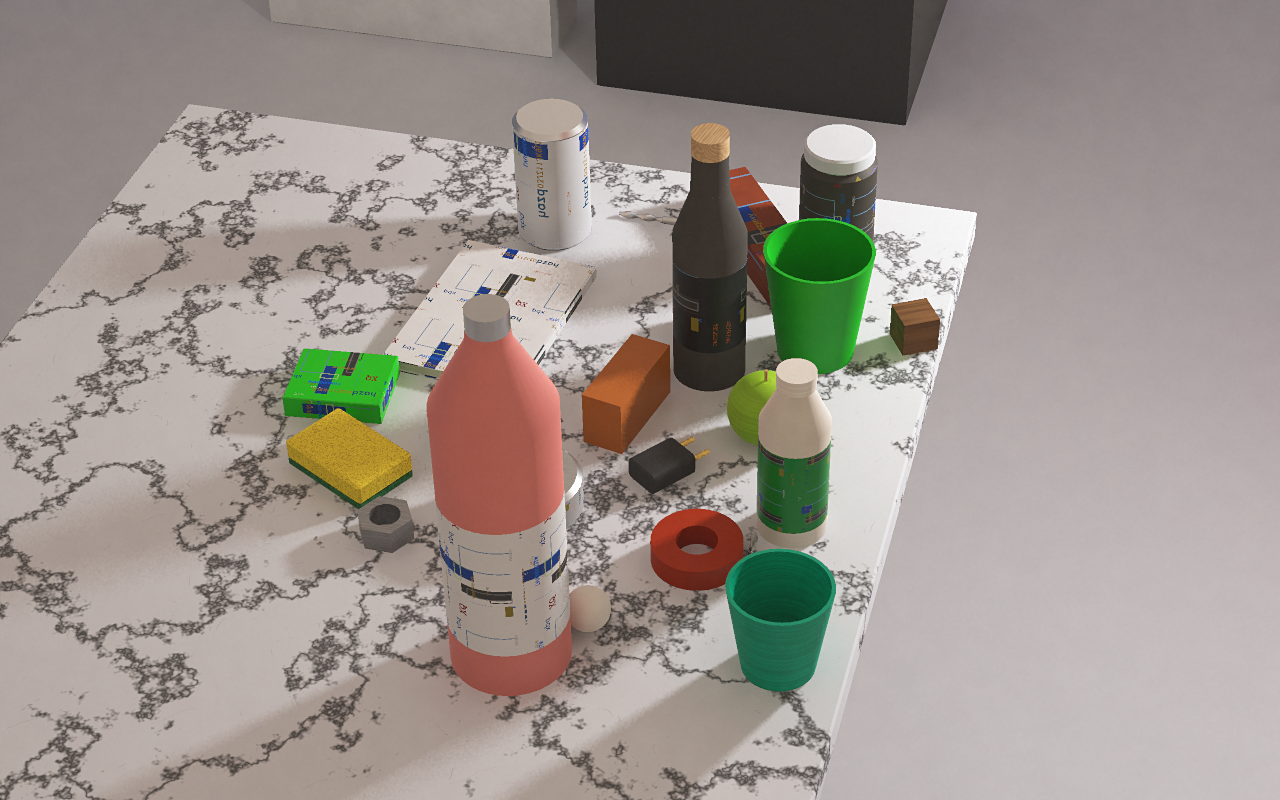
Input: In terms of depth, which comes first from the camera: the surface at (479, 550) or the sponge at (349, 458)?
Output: surface at (479, 550)
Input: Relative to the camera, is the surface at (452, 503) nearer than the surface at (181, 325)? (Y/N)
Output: Y.
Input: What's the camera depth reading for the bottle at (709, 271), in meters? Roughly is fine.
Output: 1.8
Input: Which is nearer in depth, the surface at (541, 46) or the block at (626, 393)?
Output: block at (626, 393)
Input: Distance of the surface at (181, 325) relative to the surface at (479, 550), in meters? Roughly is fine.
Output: 0.5
